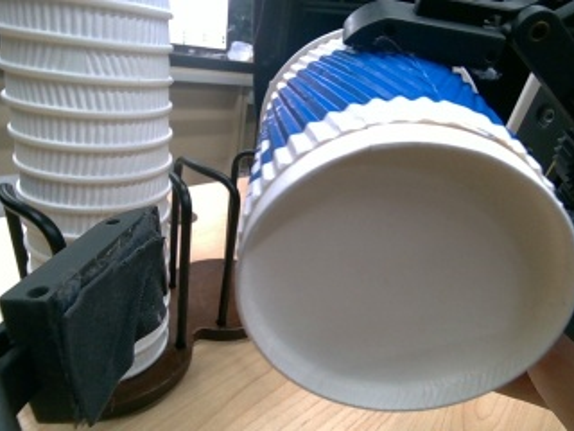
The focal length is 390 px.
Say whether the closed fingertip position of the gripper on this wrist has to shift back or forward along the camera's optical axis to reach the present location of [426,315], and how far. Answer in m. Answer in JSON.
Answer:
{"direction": "back", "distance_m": 0.056}

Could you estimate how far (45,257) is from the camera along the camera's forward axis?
0.688 ft

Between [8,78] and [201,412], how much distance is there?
0.210 metres

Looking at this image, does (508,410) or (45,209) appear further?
(508,410)

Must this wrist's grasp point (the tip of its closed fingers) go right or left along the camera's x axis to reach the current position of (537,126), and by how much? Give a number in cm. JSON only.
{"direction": "right", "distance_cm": 8.9}

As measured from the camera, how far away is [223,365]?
28.5 cm

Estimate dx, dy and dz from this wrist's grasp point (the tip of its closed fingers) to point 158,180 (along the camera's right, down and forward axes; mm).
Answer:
(-87, -27, 108)

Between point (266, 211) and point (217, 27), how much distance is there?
2261 mm

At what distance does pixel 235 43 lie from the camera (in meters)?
2.097

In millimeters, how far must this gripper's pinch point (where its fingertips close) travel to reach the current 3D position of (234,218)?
164

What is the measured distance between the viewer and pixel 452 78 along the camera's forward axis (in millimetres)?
82

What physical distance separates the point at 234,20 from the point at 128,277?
2256 mm

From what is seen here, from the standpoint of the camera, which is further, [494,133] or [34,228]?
[34,228]

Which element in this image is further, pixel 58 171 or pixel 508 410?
pixel 508 410

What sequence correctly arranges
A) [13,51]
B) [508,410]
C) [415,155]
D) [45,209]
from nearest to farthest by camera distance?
[415,155]
[13,51]
[45,209]
[508,410]

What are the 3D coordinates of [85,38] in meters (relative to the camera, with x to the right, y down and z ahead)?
(-0.085, -0.074, 0.168)

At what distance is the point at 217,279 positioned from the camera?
0.362 m

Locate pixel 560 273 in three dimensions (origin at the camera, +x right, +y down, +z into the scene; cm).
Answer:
(3.6, 0.8, 4.9)

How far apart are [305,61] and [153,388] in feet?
0.731

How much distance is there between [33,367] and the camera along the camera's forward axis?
72 millimetres

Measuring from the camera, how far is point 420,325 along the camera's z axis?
0.188ft

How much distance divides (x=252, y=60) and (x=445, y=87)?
5.371 feet

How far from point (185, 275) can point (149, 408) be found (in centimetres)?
8.3

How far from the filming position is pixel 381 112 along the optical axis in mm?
60

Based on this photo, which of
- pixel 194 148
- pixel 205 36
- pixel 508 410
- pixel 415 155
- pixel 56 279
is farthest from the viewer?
pixel 205 36

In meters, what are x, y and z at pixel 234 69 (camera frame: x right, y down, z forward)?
(-0.205, -0.573, 1.539)

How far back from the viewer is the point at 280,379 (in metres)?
0.278
